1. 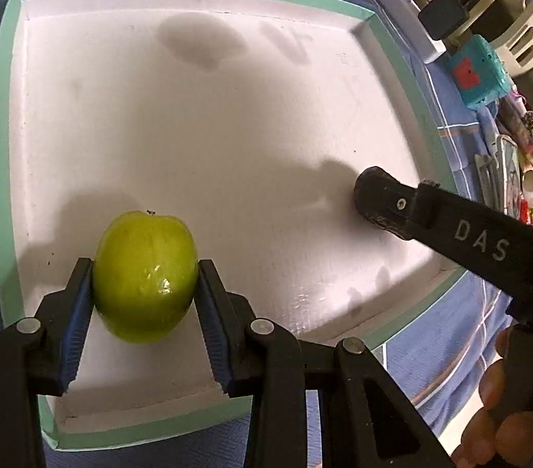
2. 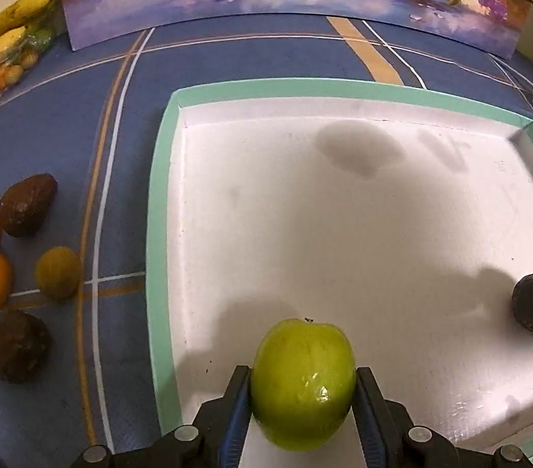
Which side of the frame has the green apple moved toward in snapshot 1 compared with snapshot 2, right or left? left
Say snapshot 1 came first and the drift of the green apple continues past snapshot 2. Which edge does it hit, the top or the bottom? the bottom
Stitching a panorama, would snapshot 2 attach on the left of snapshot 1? yes
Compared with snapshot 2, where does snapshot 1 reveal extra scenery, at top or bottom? bottom
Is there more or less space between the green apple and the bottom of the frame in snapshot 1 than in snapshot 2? more
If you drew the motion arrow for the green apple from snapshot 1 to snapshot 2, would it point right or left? right
